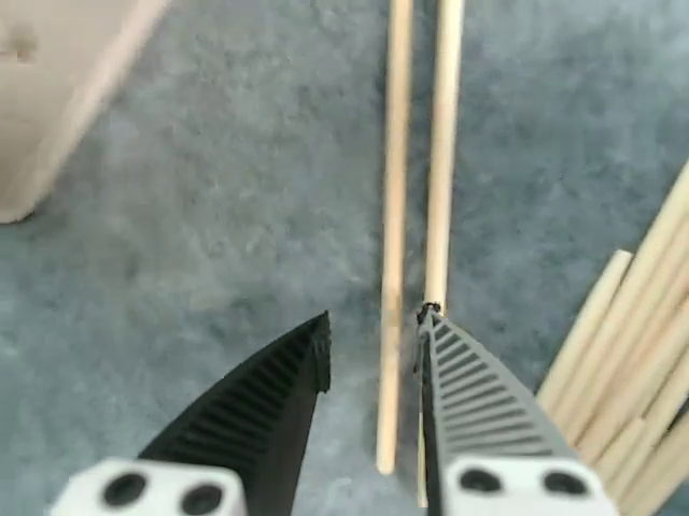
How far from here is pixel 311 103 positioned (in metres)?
0.136

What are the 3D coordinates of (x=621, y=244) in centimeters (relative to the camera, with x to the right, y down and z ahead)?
(7.6, -0.3, 13.3)

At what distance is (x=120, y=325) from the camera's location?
152 mm

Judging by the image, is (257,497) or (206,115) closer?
(257,497)

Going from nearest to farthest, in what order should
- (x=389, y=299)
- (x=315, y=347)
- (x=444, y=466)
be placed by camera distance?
(x=444, y=466)
(x=315, y=347)
(x=389, y=299)

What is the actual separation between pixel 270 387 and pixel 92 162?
0.093 metres

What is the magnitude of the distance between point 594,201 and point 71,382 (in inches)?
6.58

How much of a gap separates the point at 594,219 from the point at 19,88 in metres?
0.151

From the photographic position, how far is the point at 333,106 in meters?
0.136

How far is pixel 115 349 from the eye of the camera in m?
0.154

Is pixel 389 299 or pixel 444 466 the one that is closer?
pixel 444 466

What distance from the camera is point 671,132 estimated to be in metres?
0.127

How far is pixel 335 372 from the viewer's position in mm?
147

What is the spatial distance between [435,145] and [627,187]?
0.172 feet

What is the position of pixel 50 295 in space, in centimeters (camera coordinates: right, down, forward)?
(-9.2, 1.2, 15.4)

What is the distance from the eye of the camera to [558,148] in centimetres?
13.1

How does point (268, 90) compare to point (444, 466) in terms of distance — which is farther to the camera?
point (268, 90)

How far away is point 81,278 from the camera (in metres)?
0.152

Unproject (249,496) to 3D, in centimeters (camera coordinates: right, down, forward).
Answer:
(-1.5, 3.8, 7.7)

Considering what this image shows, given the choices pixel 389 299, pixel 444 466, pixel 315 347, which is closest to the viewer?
pixel 444 466

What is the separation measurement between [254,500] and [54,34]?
4.44 inches

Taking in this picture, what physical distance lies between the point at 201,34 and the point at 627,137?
119 mm

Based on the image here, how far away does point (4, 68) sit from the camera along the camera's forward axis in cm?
10.9
